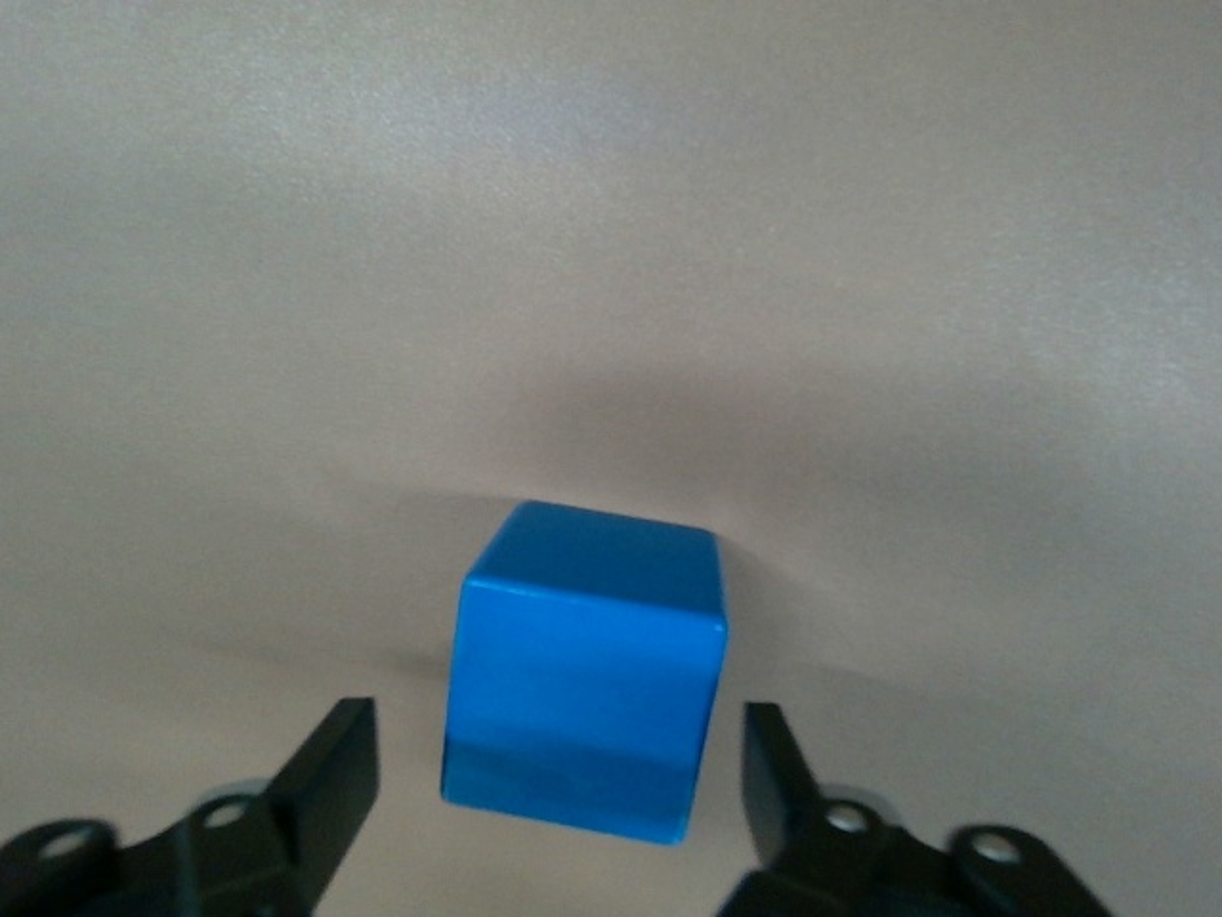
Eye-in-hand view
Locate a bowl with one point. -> not in the image
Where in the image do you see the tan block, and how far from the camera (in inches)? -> not in this picture
At which pixel can you see the blue block, and how far away, in inches? -> [590, 667], 5.3in
